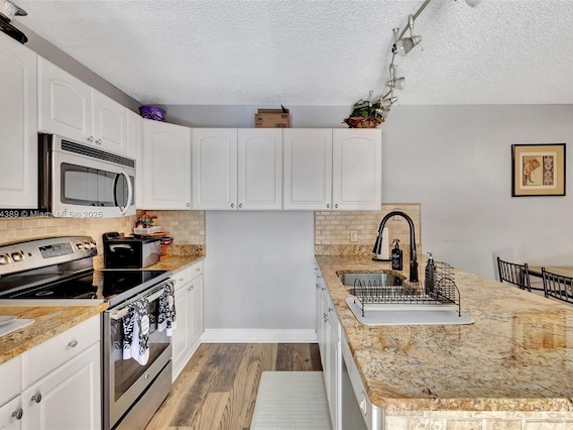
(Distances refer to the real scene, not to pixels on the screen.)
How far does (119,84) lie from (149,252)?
4.97 feet

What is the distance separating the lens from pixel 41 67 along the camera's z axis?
5.50 ft

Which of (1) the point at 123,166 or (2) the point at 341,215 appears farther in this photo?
(2) the point at 341,215

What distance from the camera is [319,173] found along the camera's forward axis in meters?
3.04

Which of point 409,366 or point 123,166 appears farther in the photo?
point 123,166

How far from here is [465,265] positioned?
3348mm

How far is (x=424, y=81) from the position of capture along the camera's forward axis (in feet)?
9.01

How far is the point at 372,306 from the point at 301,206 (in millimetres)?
1755

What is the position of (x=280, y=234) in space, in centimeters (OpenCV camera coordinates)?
(-6, 21, 338)

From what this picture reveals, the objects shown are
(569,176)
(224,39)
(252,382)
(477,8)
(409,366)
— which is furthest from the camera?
(569,176)

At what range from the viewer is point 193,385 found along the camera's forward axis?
8.41 ft

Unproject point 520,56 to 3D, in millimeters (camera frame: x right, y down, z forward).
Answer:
(1720, -1169, 2298)

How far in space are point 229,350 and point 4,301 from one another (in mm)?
1965

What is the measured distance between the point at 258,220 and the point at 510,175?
2717 millimetres

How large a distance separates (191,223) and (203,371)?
56.1 inches

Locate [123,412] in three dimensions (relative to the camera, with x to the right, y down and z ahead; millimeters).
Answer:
(-904, 1097, 1802)

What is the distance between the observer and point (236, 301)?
3394 mm

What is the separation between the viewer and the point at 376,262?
9.32 ft

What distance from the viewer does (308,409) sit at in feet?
7.41

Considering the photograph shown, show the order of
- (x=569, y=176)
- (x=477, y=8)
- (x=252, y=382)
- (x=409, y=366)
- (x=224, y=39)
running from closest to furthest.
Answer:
(x=409, y=366) → (x=477, y=8) → (x=224, y=39) → (x=252, y=382) → (x=569, y=176)

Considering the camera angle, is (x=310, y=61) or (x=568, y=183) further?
(x=568, y=183)

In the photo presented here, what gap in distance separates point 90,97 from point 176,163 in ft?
3.22

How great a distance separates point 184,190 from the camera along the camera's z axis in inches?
120
